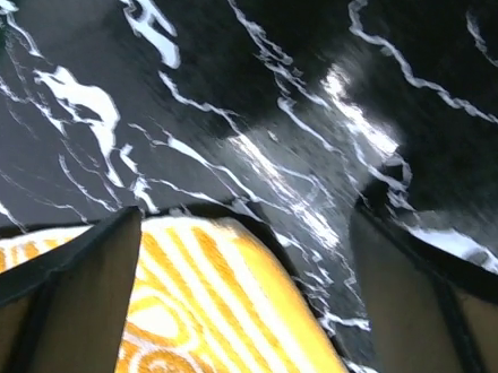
Relative to the gripper, how far over to the left or right is the yellow towel near (224, 345)? Tell me briefly. -> 1.1 cm left or so.
